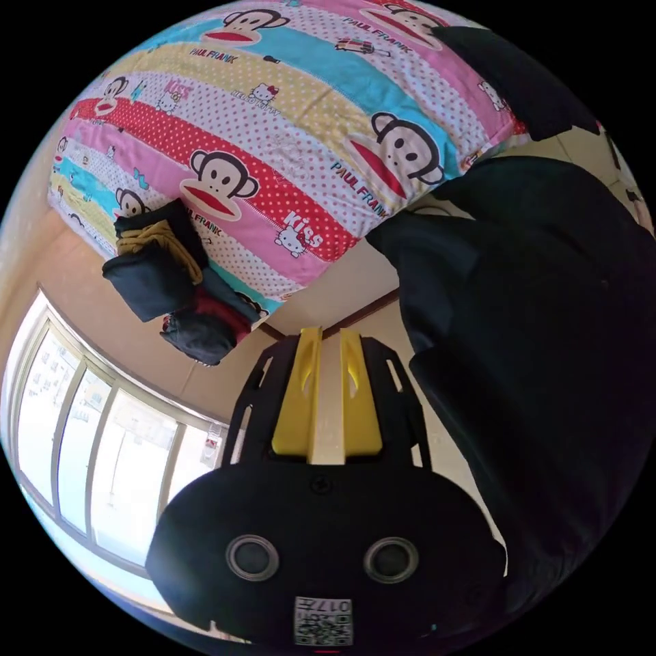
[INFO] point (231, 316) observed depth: 0.6 m
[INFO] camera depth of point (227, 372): 1.2 m
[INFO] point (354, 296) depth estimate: 1.3 m
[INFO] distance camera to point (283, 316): 1.6 m
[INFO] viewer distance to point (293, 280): 0.5 m
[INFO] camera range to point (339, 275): 1.2 m
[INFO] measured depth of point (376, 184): 0.3 m
